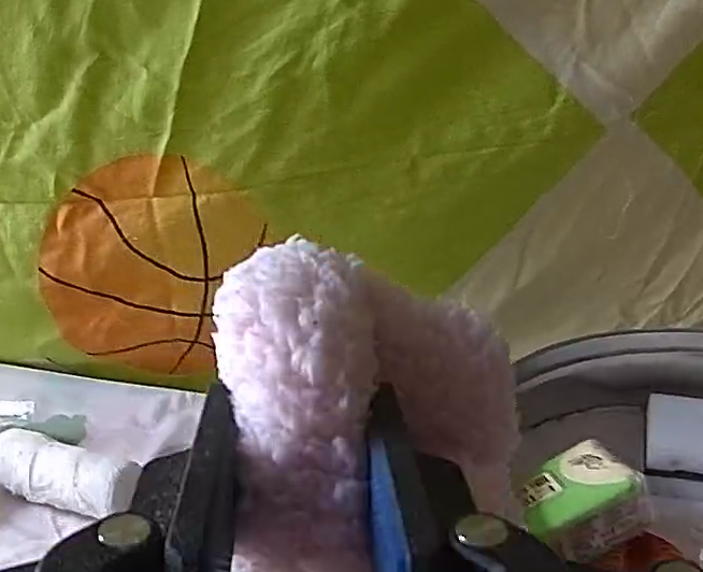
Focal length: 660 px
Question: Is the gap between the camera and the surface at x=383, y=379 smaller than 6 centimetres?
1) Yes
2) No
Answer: 2

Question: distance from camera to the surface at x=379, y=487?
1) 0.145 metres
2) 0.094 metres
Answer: 2

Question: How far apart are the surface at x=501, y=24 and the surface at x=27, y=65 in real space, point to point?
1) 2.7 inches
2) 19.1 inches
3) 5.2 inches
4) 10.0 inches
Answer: 4

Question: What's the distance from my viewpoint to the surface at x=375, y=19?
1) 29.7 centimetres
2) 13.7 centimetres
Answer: 1

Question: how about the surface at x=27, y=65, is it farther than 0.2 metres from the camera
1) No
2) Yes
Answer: 2

